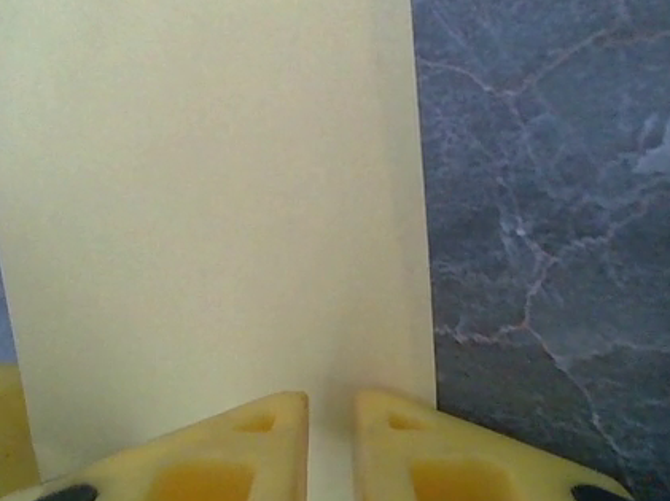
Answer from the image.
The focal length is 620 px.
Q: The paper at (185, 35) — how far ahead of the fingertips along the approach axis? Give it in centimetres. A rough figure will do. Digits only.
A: 3
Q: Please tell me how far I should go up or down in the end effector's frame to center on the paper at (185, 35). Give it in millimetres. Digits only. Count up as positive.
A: 51
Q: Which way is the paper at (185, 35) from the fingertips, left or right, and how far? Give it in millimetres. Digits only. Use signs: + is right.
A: -23
